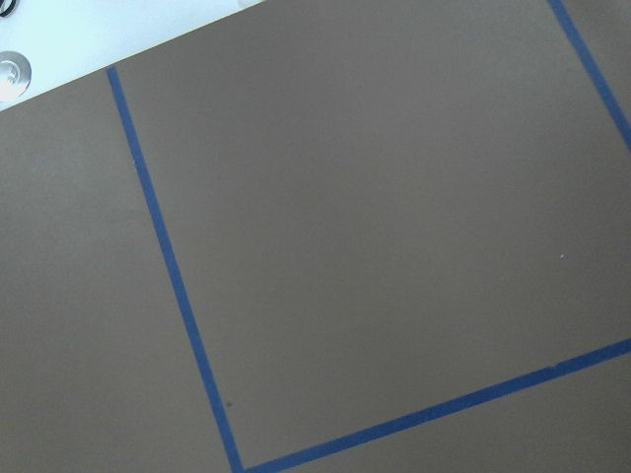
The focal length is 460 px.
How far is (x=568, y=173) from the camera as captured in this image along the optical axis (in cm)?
38.1

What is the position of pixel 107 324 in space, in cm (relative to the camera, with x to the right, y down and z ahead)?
(-18.6, 7.7, 41.1)

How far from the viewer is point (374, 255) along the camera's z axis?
391mm

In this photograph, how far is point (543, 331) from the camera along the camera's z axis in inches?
14.45

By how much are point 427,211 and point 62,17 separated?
0.53m

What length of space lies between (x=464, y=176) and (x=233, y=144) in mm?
208

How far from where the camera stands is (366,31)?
0.42 m

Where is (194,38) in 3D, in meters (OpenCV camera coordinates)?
(-0.116, -0.192, 0.439)

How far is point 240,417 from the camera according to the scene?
0.39 metres

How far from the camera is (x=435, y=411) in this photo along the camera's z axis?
0.37 metres

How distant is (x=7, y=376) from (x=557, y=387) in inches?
18.72

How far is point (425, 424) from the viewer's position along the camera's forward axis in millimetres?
368

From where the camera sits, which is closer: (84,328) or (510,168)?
(510,168)

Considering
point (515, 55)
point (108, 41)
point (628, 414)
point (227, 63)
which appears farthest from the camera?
point (108, 41)

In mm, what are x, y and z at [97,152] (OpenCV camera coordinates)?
(-208, -82, 435)

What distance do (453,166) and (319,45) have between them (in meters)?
0.17

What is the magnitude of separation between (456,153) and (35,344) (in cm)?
41.5

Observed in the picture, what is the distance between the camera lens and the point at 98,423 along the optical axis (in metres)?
0.40

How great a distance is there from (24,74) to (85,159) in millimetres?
234

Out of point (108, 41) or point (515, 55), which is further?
point (108, 41)

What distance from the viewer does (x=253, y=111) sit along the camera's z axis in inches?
16.60

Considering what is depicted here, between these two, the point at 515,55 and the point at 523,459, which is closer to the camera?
the point at 523,459

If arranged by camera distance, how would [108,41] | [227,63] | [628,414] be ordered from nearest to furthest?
[628,414] < [227,63] < [108,41]
